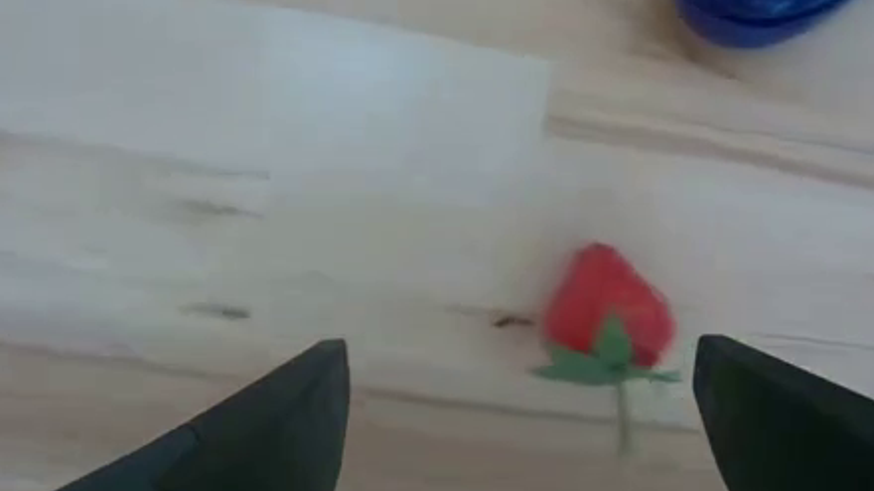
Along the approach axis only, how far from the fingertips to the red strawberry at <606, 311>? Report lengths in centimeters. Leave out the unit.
4
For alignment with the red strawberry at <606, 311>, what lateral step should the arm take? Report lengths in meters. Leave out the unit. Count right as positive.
+0.02
